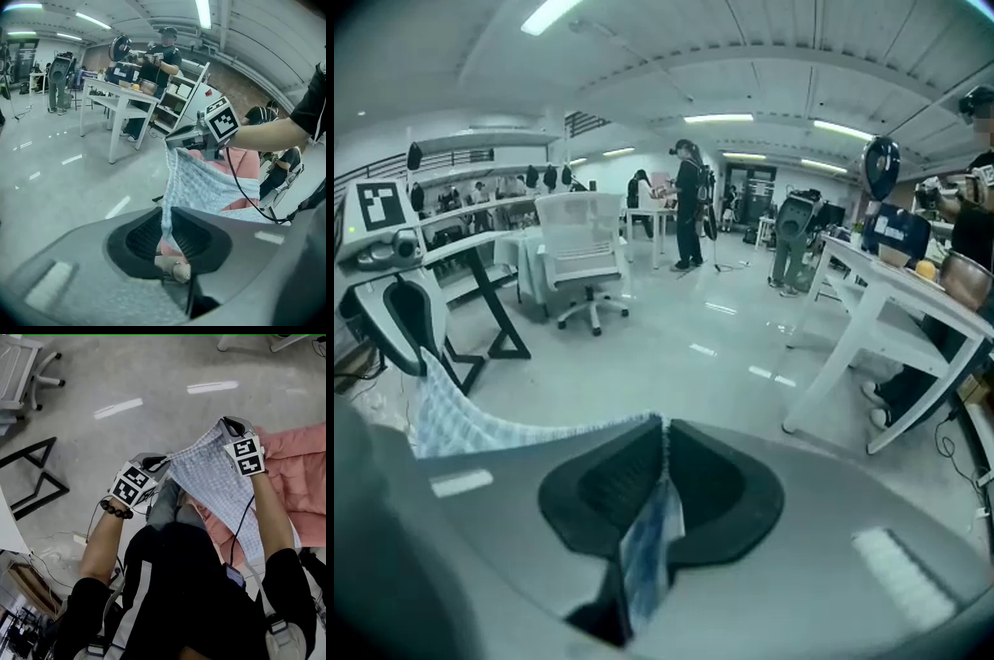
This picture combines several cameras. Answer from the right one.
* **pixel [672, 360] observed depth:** 1.13 m.
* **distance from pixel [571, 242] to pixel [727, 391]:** 1.18 m.
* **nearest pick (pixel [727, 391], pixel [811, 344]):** Pixel [727, 391].
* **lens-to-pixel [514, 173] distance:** 1.60 m.
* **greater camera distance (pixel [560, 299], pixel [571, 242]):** Pixel [560, 299].
